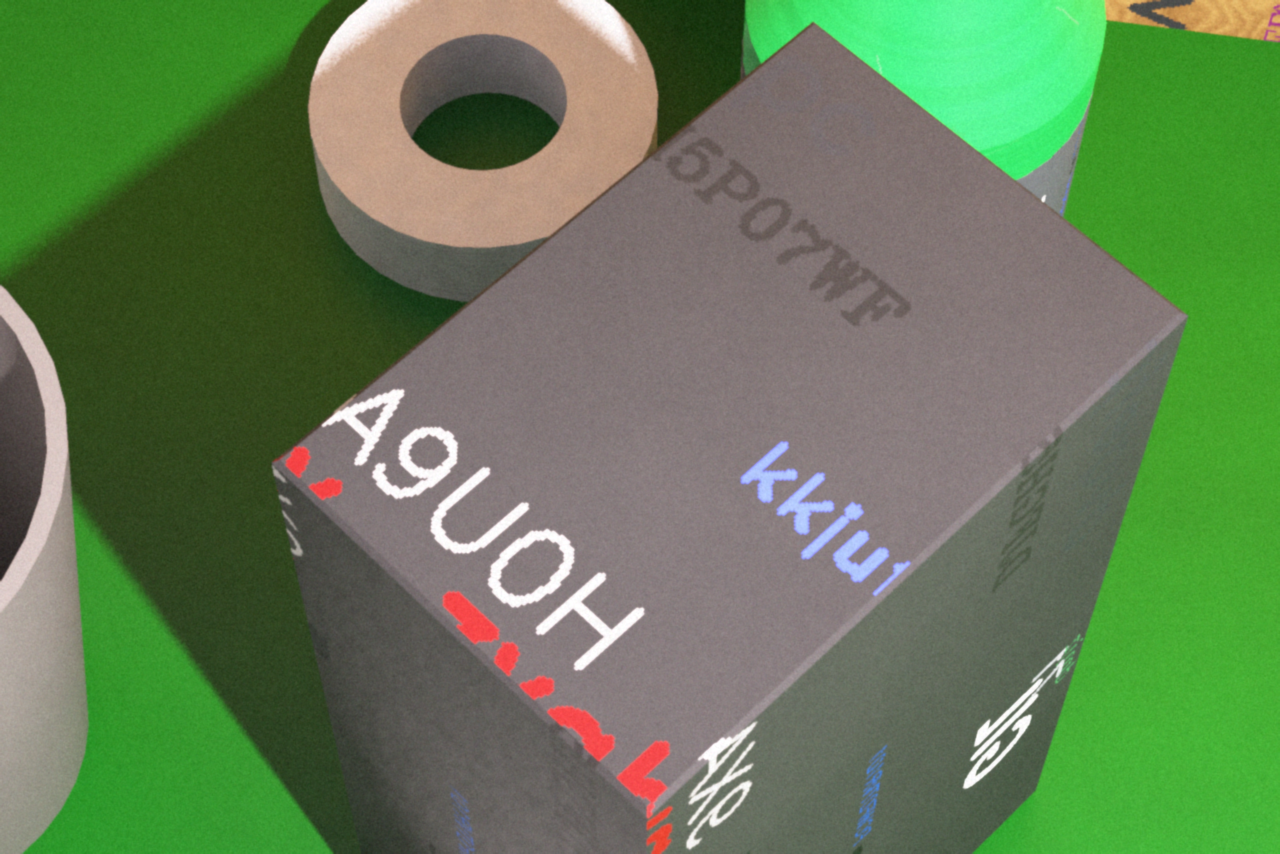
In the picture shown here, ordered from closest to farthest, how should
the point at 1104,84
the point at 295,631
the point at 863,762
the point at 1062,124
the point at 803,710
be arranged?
the point at 803,710, the point at 863,762, the point at 1062,124, the point at 295,631, the point at 1104,84

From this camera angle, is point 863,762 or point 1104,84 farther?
point 1104,84

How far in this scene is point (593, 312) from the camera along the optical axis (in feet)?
1.168

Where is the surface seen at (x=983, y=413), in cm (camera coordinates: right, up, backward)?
(4.2, 0.2, -34.9)

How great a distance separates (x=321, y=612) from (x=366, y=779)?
0.175 ft

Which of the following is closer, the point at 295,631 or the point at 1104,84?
the point at 295,631

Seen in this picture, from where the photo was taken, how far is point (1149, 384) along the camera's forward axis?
0.365 meters

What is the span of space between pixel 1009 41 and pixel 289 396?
0.160 meters

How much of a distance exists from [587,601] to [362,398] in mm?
39

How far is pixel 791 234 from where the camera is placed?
1.188 ft

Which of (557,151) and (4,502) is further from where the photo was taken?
(557,151)

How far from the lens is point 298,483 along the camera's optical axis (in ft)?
1.131

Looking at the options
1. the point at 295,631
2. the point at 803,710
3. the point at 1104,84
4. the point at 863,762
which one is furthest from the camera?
the point at 1104,84

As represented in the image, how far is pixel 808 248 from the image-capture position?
361 millimetres

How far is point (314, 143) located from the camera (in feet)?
1.763

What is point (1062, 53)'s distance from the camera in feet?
1.487

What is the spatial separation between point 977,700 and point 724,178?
0.093m

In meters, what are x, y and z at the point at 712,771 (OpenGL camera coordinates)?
(0.008, -0.040, -0.331)

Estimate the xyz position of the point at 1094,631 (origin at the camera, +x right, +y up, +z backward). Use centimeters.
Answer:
(8.1, -3.7, -50.9)

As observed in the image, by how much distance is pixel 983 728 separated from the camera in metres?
0.427

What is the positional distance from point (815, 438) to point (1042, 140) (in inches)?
5.09

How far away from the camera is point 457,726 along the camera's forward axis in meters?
0.361

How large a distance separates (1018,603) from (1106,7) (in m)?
0.216
